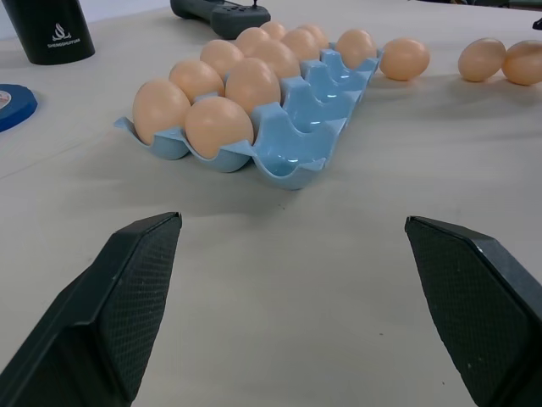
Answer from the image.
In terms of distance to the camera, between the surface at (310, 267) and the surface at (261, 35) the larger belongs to the surface at (261, 35).
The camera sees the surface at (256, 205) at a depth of 20 cm.
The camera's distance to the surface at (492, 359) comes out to 6 cm.
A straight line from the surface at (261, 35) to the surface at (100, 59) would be 25 cm long.
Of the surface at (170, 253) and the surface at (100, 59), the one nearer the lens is the surface at (170, 253).
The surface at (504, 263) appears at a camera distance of 7 cm.
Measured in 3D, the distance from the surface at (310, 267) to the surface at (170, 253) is 8 cm.
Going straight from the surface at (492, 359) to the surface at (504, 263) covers 2 cm.
